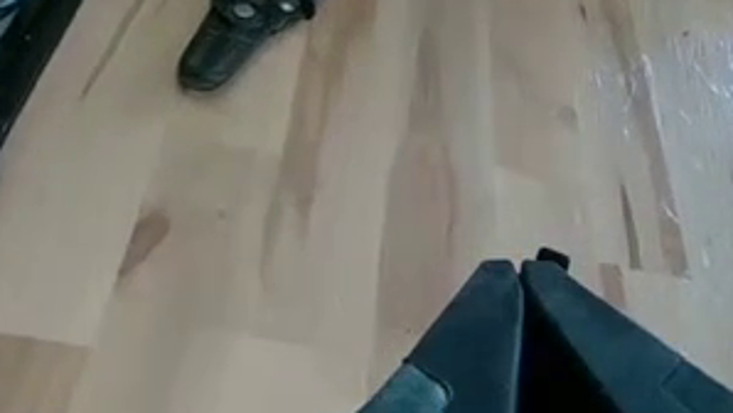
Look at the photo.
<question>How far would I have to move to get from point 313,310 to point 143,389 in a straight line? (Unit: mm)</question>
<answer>about 60 millimetres</answer>
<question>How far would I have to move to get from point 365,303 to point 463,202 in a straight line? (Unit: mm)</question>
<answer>about 66 millimetres</answer>
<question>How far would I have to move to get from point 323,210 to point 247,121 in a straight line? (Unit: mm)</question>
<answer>about 52 millimetres</answer>
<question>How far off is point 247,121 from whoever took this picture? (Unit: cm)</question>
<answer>about 33.0 centimetres</answer>
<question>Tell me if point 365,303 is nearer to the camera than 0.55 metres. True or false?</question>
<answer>true</answer>
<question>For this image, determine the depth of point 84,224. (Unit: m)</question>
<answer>about 0.284 metres</answer>
